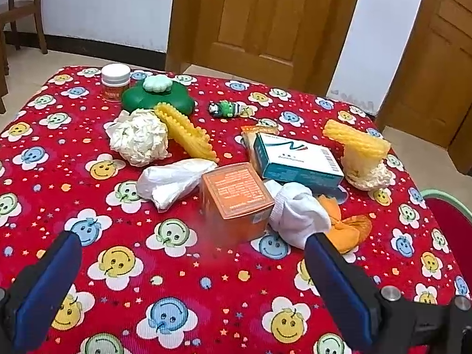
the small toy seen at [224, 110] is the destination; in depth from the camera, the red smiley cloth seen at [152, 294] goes farther
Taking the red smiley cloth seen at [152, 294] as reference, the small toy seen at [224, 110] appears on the right side in the photo.
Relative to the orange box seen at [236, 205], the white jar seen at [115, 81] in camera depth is farther.
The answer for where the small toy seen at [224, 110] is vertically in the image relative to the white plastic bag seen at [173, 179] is up.
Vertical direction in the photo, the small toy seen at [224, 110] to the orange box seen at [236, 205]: down.
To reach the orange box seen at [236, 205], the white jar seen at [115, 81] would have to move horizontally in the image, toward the right.
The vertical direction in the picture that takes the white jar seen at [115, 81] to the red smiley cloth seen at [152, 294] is down.
